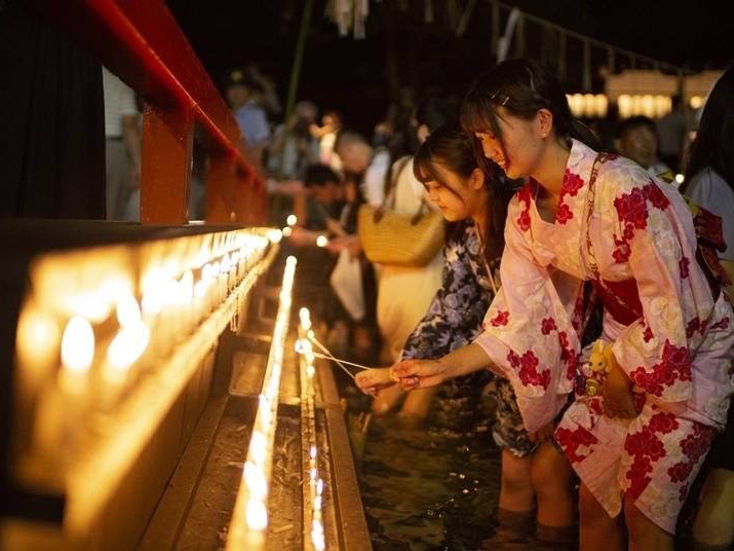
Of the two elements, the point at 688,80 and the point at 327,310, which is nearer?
the point at 327,310

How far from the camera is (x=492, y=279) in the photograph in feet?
16.5

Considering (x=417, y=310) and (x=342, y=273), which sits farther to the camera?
(x=342, y=273)

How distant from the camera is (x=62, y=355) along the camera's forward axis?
1471 millimetres

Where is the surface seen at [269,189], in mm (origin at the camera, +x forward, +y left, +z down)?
(13741, 1330, -1169)

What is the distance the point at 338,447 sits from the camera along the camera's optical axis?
4.12m

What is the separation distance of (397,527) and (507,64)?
82.9 inches

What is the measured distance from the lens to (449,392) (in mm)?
7407

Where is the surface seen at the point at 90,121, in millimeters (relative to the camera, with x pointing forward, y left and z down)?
(4341, 1189, -661)

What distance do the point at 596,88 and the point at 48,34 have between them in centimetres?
2375

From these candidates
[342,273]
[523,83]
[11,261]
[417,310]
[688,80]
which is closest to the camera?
[11,261]

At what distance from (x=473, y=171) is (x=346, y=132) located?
22.6 ft

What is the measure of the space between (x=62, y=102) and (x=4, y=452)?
299 cm

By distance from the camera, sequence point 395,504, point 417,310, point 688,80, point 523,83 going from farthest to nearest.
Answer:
1. point 688,80
2. point 417,310
3. point 395,504
4. point 523,83

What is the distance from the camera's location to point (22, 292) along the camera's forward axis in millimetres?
1320

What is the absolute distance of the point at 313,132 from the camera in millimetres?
17114

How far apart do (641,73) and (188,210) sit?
2213 centimetres

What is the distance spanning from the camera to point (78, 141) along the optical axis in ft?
13.9

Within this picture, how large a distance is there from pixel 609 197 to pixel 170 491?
177cm

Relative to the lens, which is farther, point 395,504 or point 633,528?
point 395,504

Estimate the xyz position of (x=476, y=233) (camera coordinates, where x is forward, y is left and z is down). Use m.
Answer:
(5.09, -0.56, -0.21)

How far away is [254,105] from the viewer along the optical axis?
13335mm

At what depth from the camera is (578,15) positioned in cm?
2207
